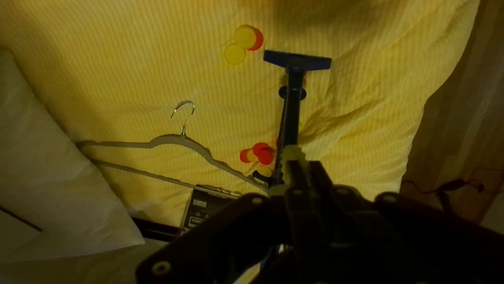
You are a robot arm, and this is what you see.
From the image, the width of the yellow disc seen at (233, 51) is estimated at 0.03 m.
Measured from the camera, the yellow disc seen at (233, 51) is 0.42 m away.
